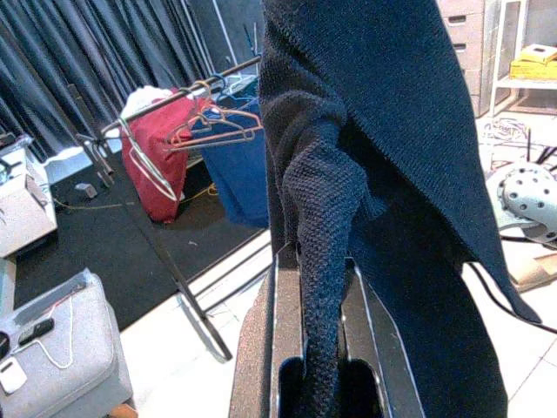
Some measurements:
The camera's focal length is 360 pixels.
Point (517, 204) and point (479, 246): which of them is farther from the lens?
Options: point (517, 204) | point (479, 246)
point (517, 204)

Point (461, 170) and point (506, 189): which of them is farther from the lens?
Options: point (506, 189) | point (461, 170)
point (506, 189)

Point (325, 401) and point (446, 63): which of them is farther from the lens?
Options: point (325, 401) | point (446, 63)
point (446, 63)

